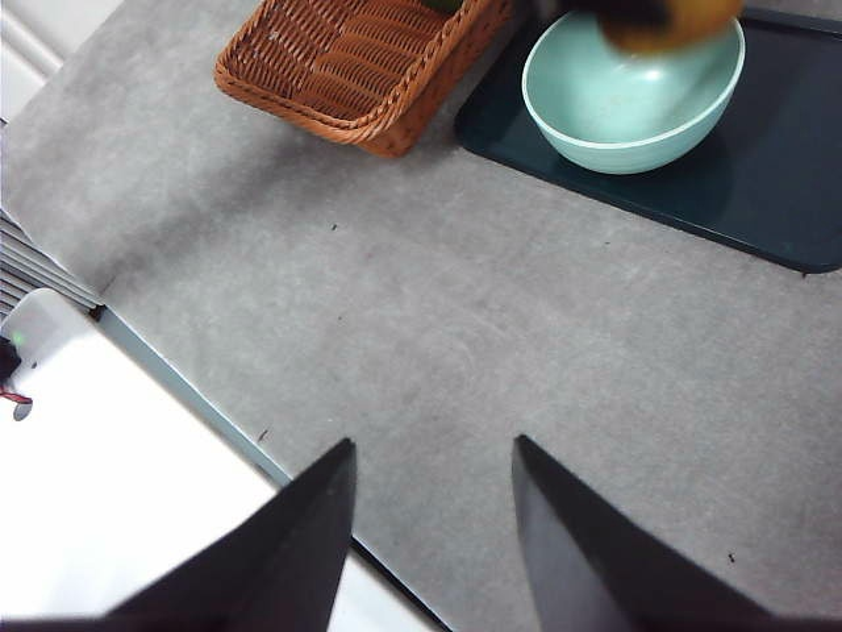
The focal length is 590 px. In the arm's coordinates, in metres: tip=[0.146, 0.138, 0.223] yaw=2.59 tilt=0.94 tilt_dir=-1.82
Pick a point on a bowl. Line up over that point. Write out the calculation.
Bowl: at (632, 99)
Where the gripper would land: (590, 569)
Error right in the image: about 0.063 m
Error up in the image: about 0.281 m
Image right, in the arm's axes = (cos(yaw), sin(yaw)) = (cos(2.59), sin(2.59)) = (-0.852, 0.524)
Image up, in the arm's axes = (-sin(yaw), cos(yaw)) = (-0.524, -0.852)
Move = error right * image right + error up * image up = 0.063 * (-0.852, 0.524) + 0.281 * (-0.524, -0.852) = (-0.201, -0.206) m
New position = tip + move = (0.146, 0.138) + (-0.201, -0.206) = (-0.055, -0.068) m
Length of the move = sqrt((-0.201)^2 + (-0.206)^2) = 0.288 m
Lined up before moving (within 0.02 m)? 0.288 >= 0.02, so no
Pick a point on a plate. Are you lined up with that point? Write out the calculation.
Plate: at (776, 171)
Where the gripper would land: (590, 569)
Error right in the image: about 0.130 m
Error up in the image: about 0.205 m
Image right, in the arm's axes = (cos(yaw), sin(yaw)) = (cos(2.59), sin(2.59)) = (-0.852, 0.524)
Image up, in the arm's axes = (-sin(yaw), cos(yaw)) = (-0.524, -0.852)
Move = error right * image right + error up * image up = 0.130 * (-0.852, 0.524) + 0.205 * (-0.524, -0.852) = (-0.218, -0.107) m
New position = tip + move = (0.146, 0.138) + (-0.218, -0.107) = (-0.072, 0.031) m
Length of the move = sqrt((-0.218)^2 + (-0.107)^2) = 0.243 m
Lined up (within 0.02 m)? 0.243 >= 0.02, so no
